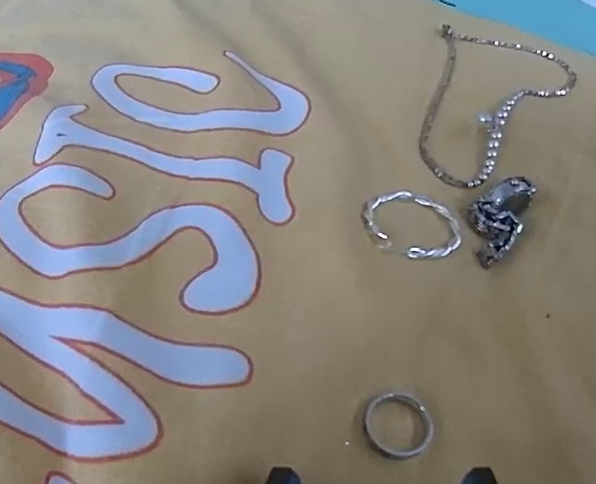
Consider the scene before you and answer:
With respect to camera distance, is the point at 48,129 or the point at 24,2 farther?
the point at 24,2

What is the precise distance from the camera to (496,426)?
0.134 meters

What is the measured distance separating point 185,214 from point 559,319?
5.54 inches

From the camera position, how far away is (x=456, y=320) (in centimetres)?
15.9

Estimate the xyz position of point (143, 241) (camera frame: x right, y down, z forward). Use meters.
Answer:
(-0.053, -0.002, 0.166)

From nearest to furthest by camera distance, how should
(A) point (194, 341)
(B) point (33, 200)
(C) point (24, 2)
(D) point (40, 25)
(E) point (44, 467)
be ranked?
1. (E) point (44, 467)
2. (A) point (194, 341)
3. (B) point (33, 200)
4. (D) point (40, 25)
5. (C) point (24, 2)

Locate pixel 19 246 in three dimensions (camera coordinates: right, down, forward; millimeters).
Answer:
(-101, -4, 161)

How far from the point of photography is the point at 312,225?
0.591ft

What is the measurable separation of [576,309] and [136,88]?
0.217 m

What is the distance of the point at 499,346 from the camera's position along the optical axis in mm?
154

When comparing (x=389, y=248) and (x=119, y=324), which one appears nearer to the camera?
(x=119, y=324)

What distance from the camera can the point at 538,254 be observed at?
0.183 m

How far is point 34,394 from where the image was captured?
0.411 feet

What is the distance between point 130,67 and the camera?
0.781 ft

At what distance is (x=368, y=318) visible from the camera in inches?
6.16

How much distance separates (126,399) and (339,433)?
0.061m

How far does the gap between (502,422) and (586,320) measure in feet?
0.201

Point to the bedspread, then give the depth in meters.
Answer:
(551, 373), 0.147 meters
